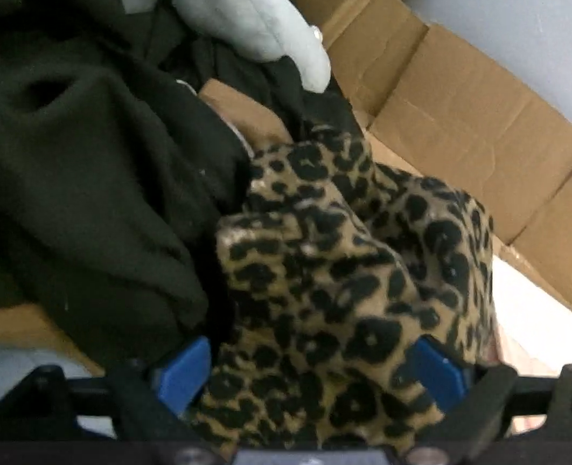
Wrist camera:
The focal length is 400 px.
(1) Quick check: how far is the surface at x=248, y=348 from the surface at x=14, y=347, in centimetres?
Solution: Approximately 12.5cm.
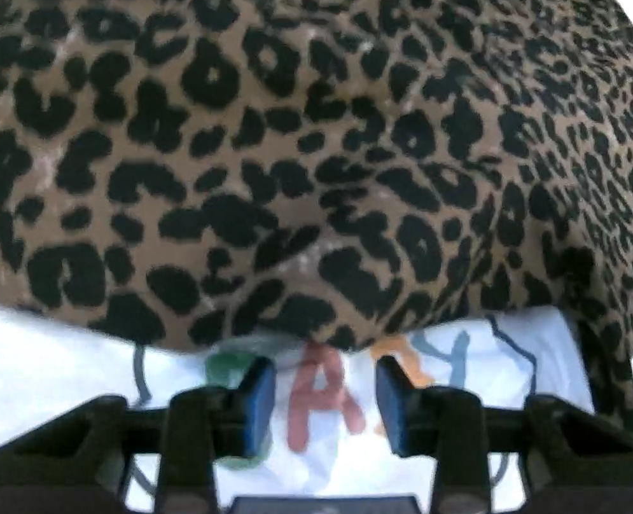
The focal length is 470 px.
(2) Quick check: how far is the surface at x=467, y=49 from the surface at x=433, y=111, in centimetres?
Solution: Approximately 5.0cm.
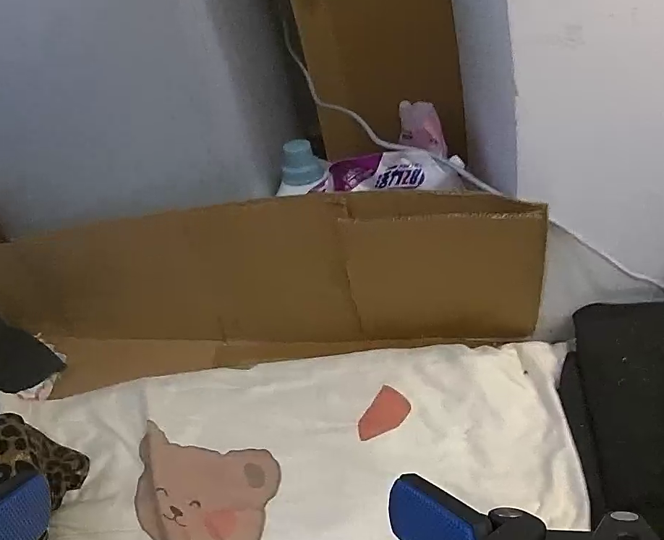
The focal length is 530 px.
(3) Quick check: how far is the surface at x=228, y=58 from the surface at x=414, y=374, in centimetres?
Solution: Approximately 43.6cm.
